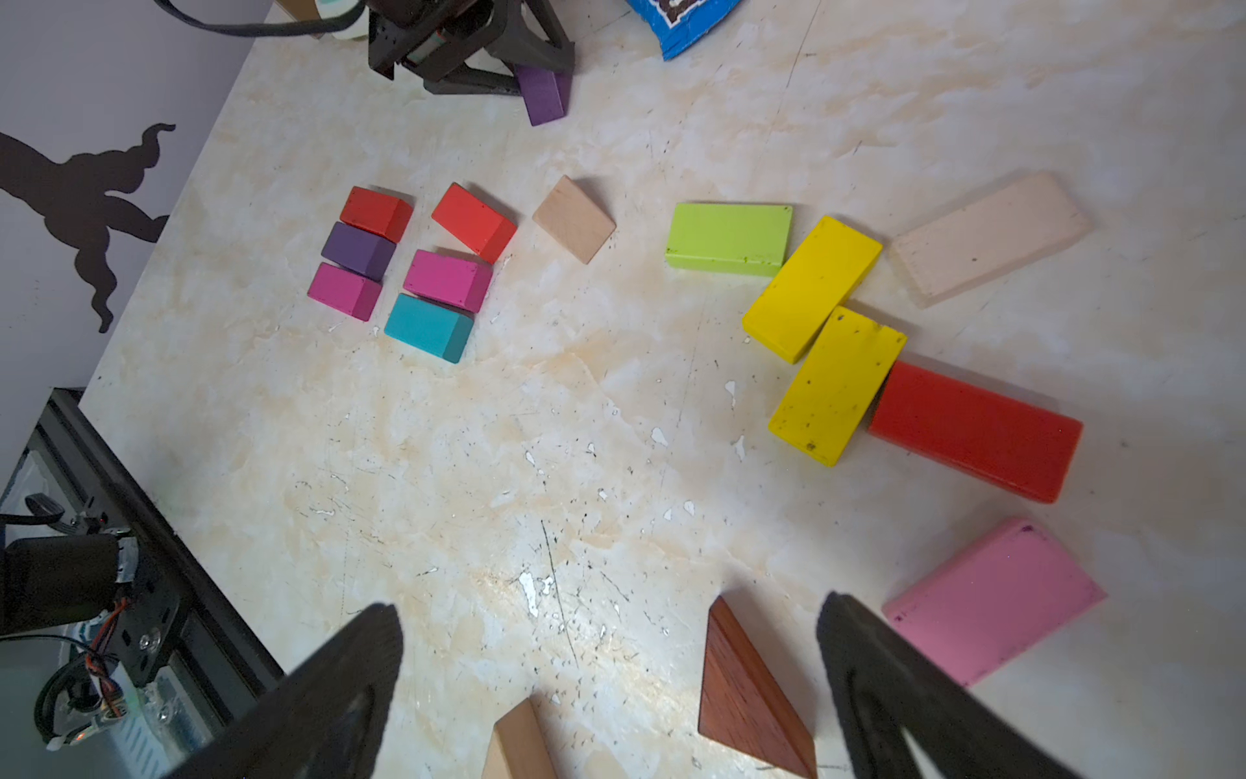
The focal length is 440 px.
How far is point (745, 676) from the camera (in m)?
0.17
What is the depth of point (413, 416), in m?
0.30
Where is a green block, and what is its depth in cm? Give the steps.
Position in the image: (729, 239)
Edge pixels: (670, 231), (786, 242)
Size in pixels = sqrt((786 - 670)^2 + (242 - 231)^2) = 117 px
Physical size ≈ 5.9 cm
Depth = focal length * physical size / size in pixels = 440 * 5.9 / 117 = 22.2 cm
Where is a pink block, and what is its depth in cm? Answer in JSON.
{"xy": [1001, 596], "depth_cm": 15.4}
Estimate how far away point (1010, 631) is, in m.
0.15
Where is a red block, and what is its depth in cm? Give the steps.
Position in the image: (971, 428)
Edge pixels: (961, 470), (989, 391)
Size in pixels = sqrt((989 - 961)^2 + (470 - 391)^2) = 84 px
Physical size ≈ 3.0 cm
Depth = focal length * physical size / size in pixels = 440 * 3.0 / 84 = 15.7 cm
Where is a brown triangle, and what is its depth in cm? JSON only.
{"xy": [750, 718], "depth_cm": 16.1}
